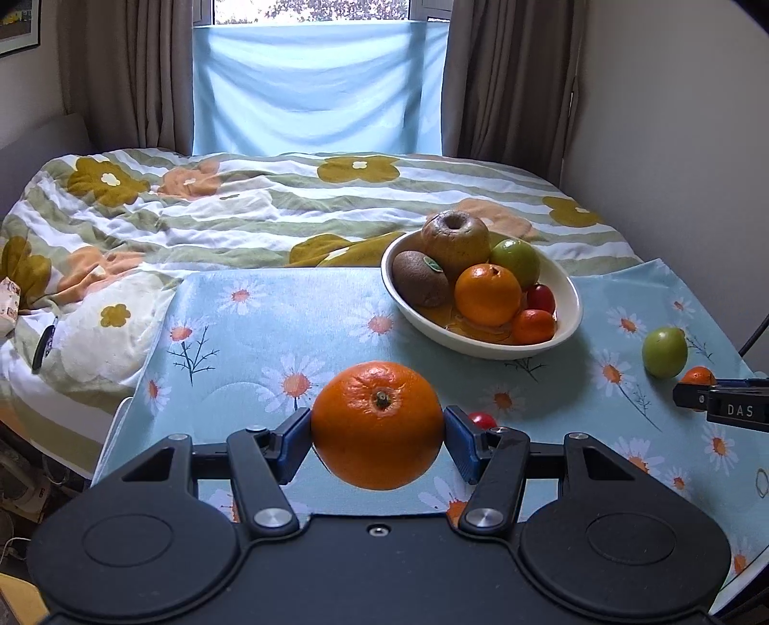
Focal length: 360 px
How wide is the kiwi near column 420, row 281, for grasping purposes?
~1.9 inches

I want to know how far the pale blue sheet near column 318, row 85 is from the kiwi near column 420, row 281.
~54.9 inches

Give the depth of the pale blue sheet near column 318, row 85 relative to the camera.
~48.7 inches

